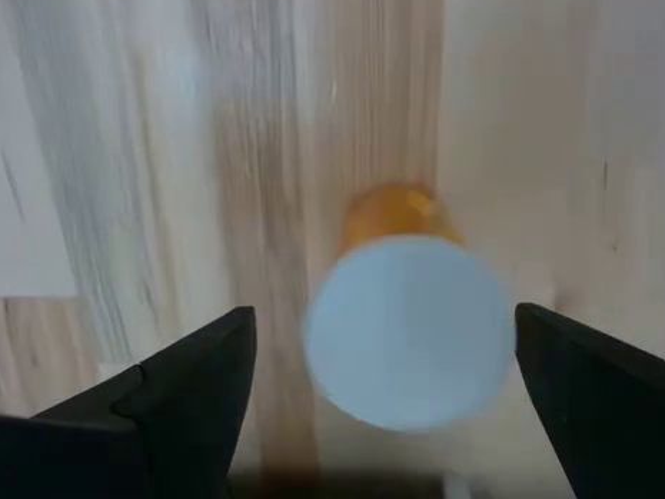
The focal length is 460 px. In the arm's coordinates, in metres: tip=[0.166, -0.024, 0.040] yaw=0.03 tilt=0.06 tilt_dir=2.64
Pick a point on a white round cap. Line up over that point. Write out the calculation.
White round cap: at (409, 339)
Going straight down, the gripper lands at: (384, 327)
Error right in the image ≈ 0.005 m
Error up in the image ≈ 0.005 m (measured parallel to the ground, though from here the point appears below the landing spot)
Image right, in the arm's axes = (cos(yaw), sin(yaw)) = (cos(0.03), sin(0.03)) = (1.000, 0.030)
Image up, in the arm's axes = (-sin(yaw), cos(yaw)) = (-0.030, 1.000)
Move = error right * image right + error up * image up = 0.005 * (1.000, 0.030) + 0.005 * (-0.030, 1.000) = (0.005, 0.005) m
Target = tip + move = (0.166, -0.024) + (0.005, 0.005) = (0.171, -0.019) m
Length of the move = sqrt(0.005^2 + 0.005^2) = 0.007 m
Lined up before the move (within 0.02 m)? 0.007 < 0.02, so yes
